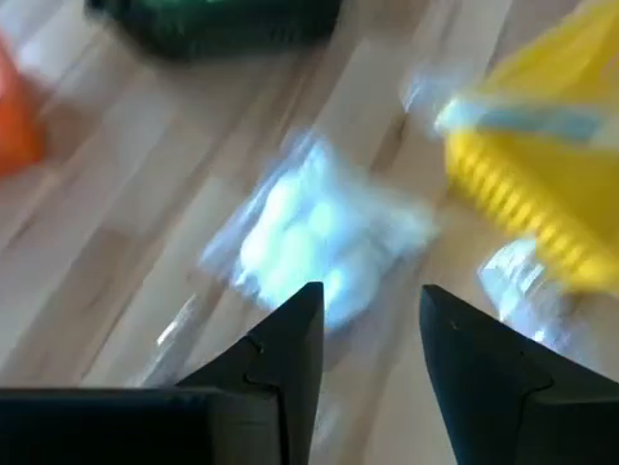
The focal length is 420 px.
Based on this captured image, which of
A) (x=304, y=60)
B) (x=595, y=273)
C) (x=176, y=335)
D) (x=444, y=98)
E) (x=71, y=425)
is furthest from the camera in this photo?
(x=304, y=60)

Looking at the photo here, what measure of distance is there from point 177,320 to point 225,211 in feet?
0.221

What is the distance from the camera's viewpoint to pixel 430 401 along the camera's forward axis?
7.92 inches

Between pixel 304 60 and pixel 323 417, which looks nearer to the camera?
pixel 323 417

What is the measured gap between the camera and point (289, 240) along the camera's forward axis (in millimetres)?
217

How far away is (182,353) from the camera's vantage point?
220mm

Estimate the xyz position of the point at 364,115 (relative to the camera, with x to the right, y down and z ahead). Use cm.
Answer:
(3.5, -7.5, 26.8)

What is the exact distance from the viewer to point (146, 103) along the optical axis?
284 mm

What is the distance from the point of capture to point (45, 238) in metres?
0.252

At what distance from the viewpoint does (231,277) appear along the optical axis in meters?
0.233

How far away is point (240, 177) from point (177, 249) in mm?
57

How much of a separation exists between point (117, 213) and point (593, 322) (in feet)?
0.894

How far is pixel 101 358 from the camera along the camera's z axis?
0.730 feet

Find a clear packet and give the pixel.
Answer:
[311,239]

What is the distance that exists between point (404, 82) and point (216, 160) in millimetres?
134

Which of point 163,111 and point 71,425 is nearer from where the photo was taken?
point 71,425

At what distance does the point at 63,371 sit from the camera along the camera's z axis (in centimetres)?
22.1

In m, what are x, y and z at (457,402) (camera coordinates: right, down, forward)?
(0.029, 0.033, 0.079)
